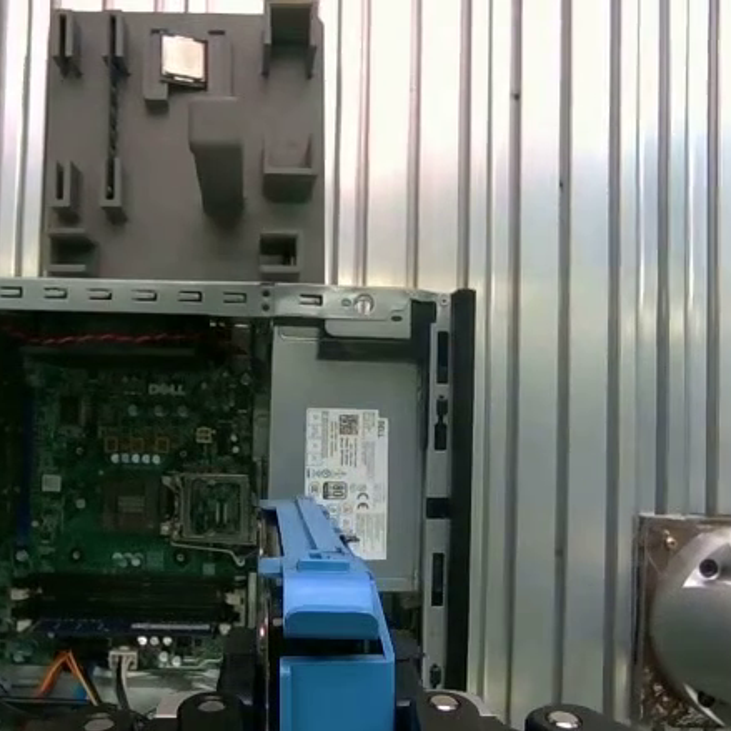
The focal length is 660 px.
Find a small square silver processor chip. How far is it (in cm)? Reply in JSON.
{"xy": [182, 50], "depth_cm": 48.9}
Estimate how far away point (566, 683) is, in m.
0.504
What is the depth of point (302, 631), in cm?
12.4
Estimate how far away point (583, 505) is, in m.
0.507
